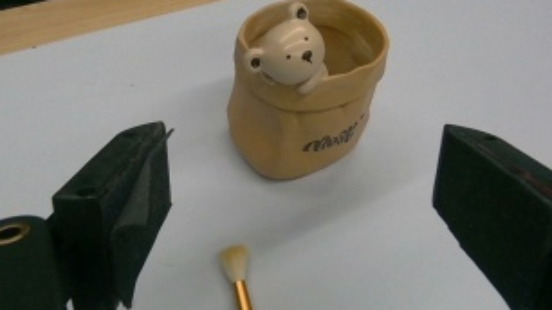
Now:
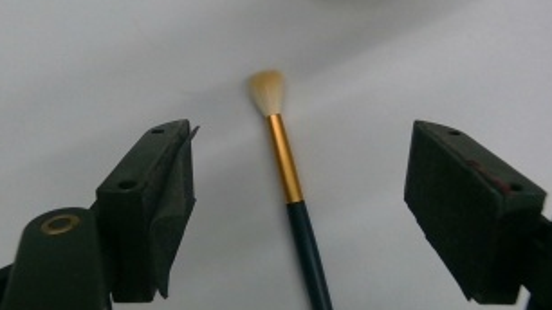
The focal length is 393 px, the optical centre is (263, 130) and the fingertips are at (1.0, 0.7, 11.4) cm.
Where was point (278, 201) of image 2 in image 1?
out of view
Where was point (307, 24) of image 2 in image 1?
[266, 209]
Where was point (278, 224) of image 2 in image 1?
out of view
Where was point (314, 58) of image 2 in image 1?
[272, 235]
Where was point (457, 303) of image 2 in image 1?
out of view
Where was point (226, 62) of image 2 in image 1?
[201, 239]
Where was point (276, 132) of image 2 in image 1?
[241, 296]
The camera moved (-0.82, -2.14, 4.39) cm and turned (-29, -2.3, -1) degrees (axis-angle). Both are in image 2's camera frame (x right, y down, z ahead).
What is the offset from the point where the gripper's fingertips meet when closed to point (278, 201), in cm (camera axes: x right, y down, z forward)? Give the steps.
Match in image 1: out of view, so can't triangulate
Estimated depth ≈ 15.5 cm
Right of the camera = (x - centre x) * depth / focal length = (278 - 263) * 15.5 / 393 = 0.6 cm
Down from the camera = (y - centre y) * depth / focal length = (201 - 130) * 15.5 / 393 = 2.8 cm
Offset = (right, down, depth) - fingertips = (0.6, 2.8, 15.5) - (1.0, 0.7, 11.4) = (-0.4, 2.1, 4.1) cm
Is that point where the fingertips would close? no
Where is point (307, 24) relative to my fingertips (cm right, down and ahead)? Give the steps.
Match in image 1: (266, 209)
Lens distortion: small
Without the rotation = (266, 209) rotated by (29, 2.3, 1) degrees = (283, 5)
Disparity in x = 283 - 307 = -24 px
Pixels from centre = 283 - 263 = 20 px
Depth = (focal length * move right - pixels from centre * move ahead) / disparity = (393 * (-0.82) - 20 * 4.39) / (-24) = (-322.26 - 87.8) / (-24) = -410.06 / (-24) = 17.1 cm
Right of the camera = (x - centre x) * depth / focal length = (307 - 263) * 17.1 / 393 = 1.9 cm
Down from the camera = (y - centre y) * depth / focal length = (24 - 130) * 17.1 / 393 = -4.6 cm
Offset = (right, down, depth) - fingertips = (1.9, -4.6, 17.1) - (1.0, 0.7, 11.4) = (0.9, -5.3, 5.7) cm
Is that point where the fingertips would close? no
